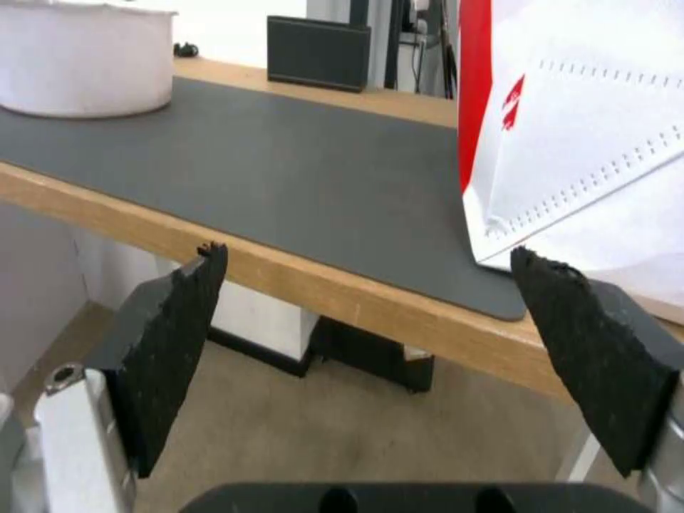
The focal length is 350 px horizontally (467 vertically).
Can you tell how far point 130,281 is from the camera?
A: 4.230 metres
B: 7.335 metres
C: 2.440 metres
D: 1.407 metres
D
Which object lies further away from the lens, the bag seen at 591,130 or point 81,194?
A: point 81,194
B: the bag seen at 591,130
A
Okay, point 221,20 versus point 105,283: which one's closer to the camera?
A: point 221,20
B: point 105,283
A
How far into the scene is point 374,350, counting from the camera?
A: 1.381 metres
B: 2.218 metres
A
